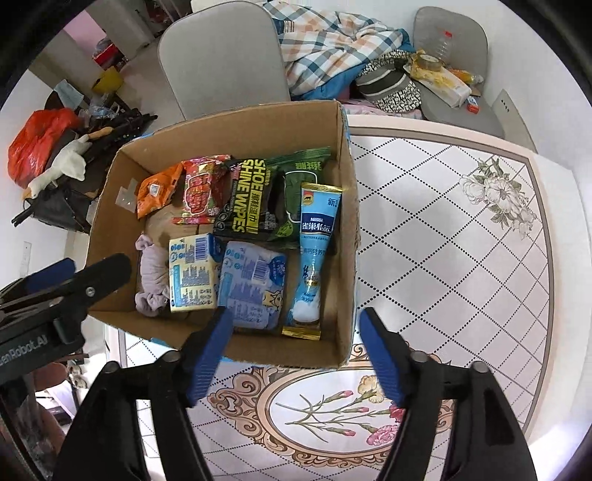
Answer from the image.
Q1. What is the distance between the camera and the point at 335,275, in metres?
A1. about 0.262 metres

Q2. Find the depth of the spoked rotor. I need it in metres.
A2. I can't tell, because I don't see any spoked rotor.

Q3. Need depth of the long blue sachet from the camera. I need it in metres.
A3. about 0.233 metres

